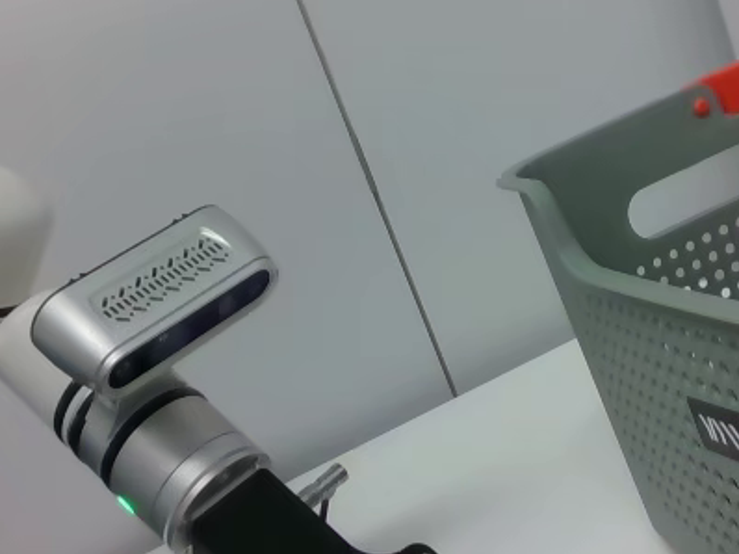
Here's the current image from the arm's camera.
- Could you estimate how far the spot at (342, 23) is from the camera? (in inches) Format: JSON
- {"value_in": 32.5}
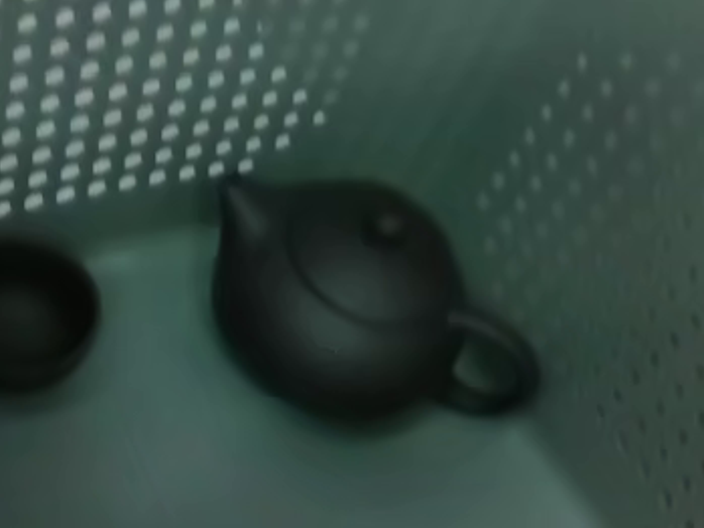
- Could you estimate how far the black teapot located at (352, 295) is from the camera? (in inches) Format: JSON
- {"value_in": 14.1}
